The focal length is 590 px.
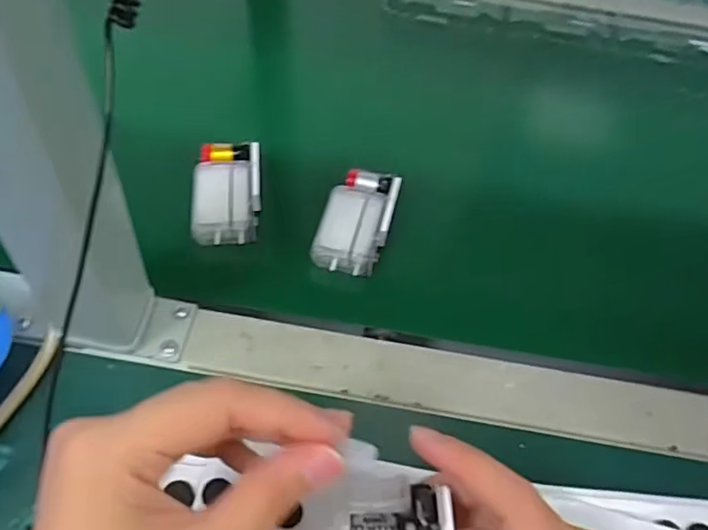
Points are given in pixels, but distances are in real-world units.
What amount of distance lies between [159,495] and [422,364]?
201mm

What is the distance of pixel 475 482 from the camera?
0.630 ft

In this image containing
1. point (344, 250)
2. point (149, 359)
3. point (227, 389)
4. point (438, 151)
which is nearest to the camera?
point (227, 389)

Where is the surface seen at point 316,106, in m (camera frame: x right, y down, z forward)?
(-0.055, -0.233, 0.867)

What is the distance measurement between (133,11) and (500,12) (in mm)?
467

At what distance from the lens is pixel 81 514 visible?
0.523ft

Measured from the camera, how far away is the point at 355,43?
81.7cm

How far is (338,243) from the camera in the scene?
0.373m

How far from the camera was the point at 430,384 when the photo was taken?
33.8 centimetres

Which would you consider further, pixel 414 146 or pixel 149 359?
pixel 414 146

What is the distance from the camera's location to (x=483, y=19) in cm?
55.9

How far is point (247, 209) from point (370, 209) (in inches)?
3.21

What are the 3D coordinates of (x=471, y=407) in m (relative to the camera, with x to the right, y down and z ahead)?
(0.067, 0.082, 0.338)

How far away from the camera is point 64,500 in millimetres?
160

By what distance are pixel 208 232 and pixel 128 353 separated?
0.304 feet

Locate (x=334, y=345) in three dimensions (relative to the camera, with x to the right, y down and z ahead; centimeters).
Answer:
(-1.2, 4.8, 35.0)

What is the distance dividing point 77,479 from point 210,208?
0.239 metres

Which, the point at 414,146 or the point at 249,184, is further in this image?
the point at 414,146

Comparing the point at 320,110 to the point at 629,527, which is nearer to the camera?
the point at 629,527

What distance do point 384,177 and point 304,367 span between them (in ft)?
0.479

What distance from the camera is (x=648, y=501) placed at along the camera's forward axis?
0.971 ft

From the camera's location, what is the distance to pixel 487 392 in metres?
0.341

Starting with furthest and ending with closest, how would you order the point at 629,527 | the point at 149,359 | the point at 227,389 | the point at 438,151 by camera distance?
the point at 438,151 → the point at 149,359 → the point at 629,527 → the point at 227,389
